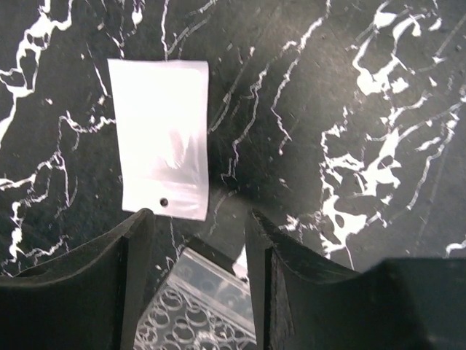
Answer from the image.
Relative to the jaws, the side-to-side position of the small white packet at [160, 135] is 2.5cm left.
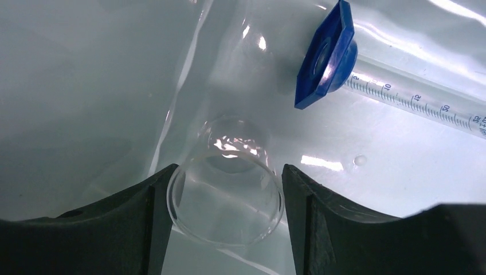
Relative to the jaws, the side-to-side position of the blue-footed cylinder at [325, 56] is 4.8cm right.
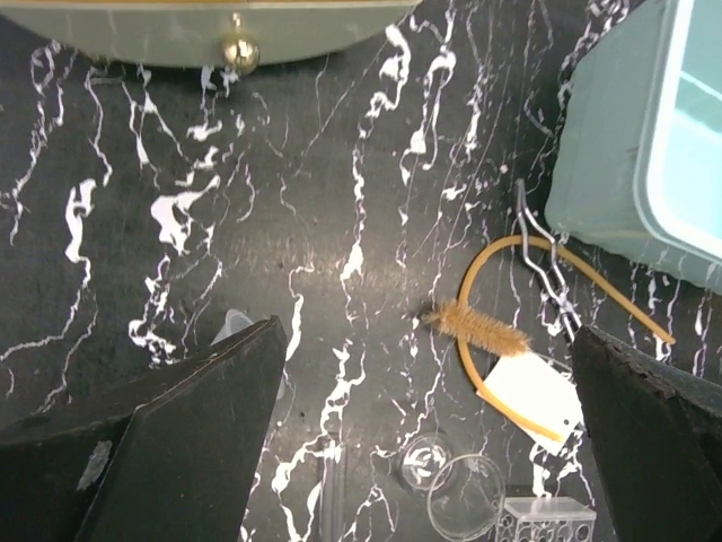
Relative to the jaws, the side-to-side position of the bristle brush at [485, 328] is 4.4cm right.
